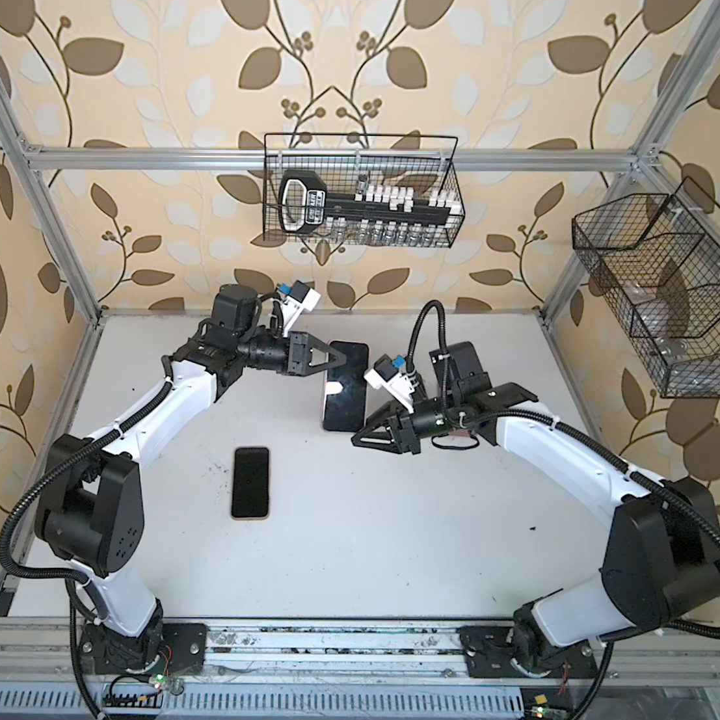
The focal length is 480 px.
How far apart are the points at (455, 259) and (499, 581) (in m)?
0.695
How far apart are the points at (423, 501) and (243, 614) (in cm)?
38.7
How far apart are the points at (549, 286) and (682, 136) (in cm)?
40.5
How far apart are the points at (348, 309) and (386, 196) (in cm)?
45.1
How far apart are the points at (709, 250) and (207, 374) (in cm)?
79.7
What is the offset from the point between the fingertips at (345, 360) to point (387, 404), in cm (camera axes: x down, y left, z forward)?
7.2, -6.9, 1.1
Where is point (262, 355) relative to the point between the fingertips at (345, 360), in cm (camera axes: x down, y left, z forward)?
-0.7, 12.9, -4.6
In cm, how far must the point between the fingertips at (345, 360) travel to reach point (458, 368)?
17.1
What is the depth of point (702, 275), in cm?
76.2
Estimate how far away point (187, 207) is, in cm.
103.1
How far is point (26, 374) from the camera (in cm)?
98.6
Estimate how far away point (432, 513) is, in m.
0.898
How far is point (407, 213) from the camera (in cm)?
83.7
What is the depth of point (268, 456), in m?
0.963
